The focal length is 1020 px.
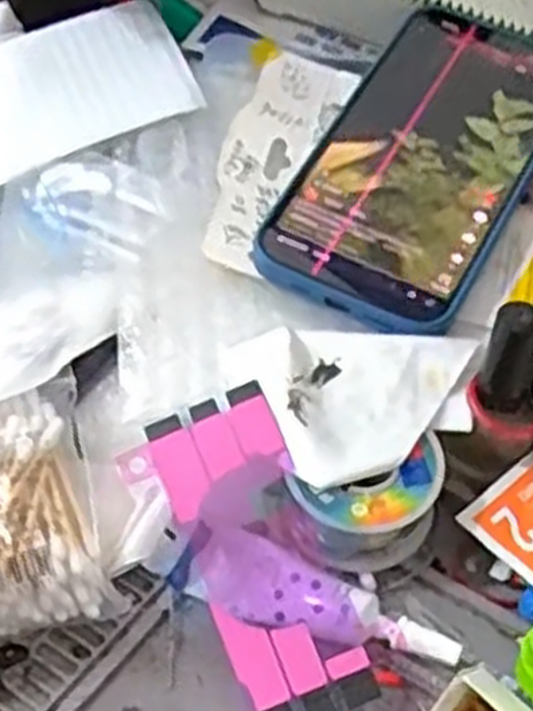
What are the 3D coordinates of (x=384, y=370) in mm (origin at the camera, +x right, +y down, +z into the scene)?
(42, 6, 366)

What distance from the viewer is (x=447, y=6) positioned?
47.2 centimetres

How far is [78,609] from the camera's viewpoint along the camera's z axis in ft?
1.08

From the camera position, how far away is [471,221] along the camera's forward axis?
15.84 inches

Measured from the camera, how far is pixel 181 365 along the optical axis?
37.2cm

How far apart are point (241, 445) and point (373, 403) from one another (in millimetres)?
50

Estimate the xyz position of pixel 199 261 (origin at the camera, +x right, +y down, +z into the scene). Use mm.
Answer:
(-25, -34, 398)

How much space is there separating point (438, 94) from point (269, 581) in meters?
0.22

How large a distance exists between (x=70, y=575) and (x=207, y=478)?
0.06 m

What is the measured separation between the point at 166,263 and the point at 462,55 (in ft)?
0.52

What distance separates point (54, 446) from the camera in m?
0.36

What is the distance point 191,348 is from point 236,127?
0.353 feet

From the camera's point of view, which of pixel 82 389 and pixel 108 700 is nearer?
pixel 108 700

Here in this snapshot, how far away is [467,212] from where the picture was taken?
0.41m

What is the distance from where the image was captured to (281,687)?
1.025ft

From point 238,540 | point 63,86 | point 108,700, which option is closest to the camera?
point 108,700

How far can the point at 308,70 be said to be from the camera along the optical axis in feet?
1.50

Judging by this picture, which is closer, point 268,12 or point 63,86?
point 63,86

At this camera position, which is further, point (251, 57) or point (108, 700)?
point (251, 57)

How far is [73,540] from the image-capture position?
13.30 inches

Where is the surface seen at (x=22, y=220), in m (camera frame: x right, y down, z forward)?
(-0.093, -0.050, 0.414)

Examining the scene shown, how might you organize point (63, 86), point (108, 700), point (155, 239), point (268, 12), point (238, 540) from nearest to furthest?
point (108, 700), point (238, 540), point (155, 239), point (63, 86), point (268, 12)

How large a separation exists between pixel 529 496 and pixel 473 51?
0.20 metres
